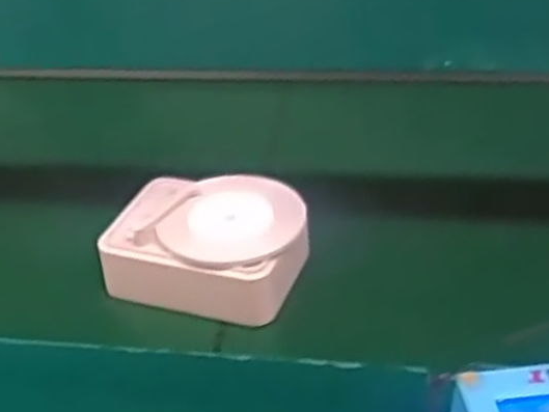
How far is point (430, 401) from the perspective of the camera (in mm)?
473

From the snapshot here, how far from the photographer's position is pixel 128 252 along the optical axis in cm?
55.3

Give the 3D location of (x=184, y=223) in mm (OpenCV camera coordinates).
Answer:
(-62, 13, 569)

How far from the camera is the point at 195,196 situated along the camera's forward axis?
592 millimetres

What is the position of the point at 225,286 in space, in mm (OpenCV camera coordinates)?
(-32, 53, 540)

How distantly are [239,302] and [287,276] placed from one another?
41 millimetres

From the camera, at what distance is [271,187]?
59.7 centimetres

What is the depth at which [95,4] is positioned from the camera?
140.1cm

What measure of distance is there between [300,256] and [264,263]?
0.042 metres

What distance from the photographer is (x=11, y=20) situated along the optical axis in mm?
1467

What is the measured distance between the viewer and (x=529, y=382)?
0.422 m

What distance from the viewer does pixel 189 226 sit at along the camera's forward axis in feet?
1.863

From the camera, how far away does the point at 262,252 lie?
21.28 inches

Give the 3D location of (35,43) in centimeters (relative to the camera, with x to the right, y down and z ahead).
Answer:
(-41.7, -28.2, 146.4)
